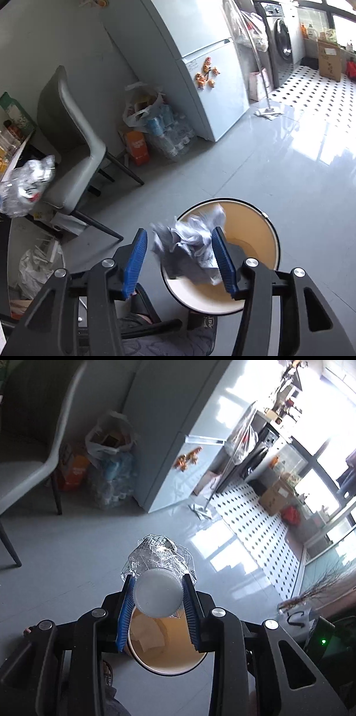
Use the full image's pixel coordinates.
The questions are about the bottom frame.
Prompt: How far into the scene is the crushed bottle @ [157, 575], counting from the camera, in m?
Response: ~0.109 m

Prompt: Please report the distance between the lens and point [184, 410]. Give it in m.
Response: ~0.673 m

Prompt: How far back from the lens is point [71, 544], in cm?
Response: ~79.6 cm

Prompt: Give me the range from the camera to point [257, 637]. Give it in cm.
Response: ~7.2 cm

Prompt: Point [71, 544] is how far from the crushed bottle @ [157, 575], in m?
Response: ~0.864 m

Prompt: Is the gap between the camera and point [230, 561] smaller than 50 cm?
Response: no

